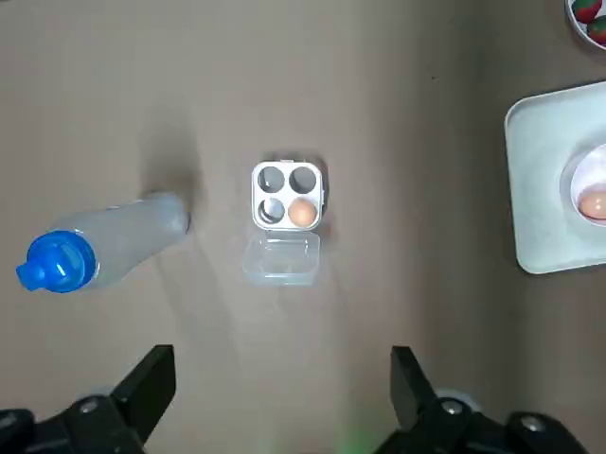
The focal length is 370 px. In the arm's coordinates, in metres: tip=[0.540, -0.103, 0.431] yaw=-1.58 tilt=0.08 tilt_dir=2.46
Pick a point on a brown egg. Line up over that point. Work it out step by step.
Brown egg: at (301, 210)
Going straight down, the gripper lands at: (316, 217)
Gap right in the picture ≈ -0.021 m
Gap up in the picture ≈ 0.010 m
Picture right, in the arm's axes = (cos(yaw), sin(yaw)) = (cos(-1.58), sin(-1.58)) = (-0.009, -1.000)
Picture up, in the arm's axes = (-sin(yaw), cos(yaw)) = (1.000, -0.009)
Move = gap right × picture right + gap up × picture up = -0.021 × (-0.009, -1.000) + 0.010 × (1.000, -0.009) = (0.010, 0.021) m
Target = tip + move = (0.540, -0.103) + (0.010, 0.021) = (0.550, -0.082) m
Distance to move = √(0.010² + 0.021²) = 0.023 m
Lined up before moving (within 0.02 m)? 0.023 ≥ 0.02, so no
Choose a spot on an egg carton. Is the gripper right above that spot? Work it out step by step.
Egg carton: at (280, 182)
Going straight down, the gripper lands at: (316, 217)
Gap right in the picture ≈ -0.054 m
Gap up in the picture ≈ 0.050 m
Picture right, in the arm's axes = (cos(yaw), sin(yaw)) = (cos(-1.58), sin(-1.58)) = (-0.009, -1.000)
Picture up, in the arm's axes = (-sin(yaw), cos(yaw)) = (1.000, -0.009)
Move = gap right × picture right + gap up × picture up = -0.054 × (-0.009, -1.000) + 0.050 × (1.000, -0.009) = (0.050, 0.054) m
Target = tip + move = (0.540, -0.103) + (0.050, 0.054) = (0.590, -0.049) m
Distance to move = √(0.050² + 0.054²) = 0.074 m
Lined up (within 0.02 m)? 0.074 ≥ 0.02, so no
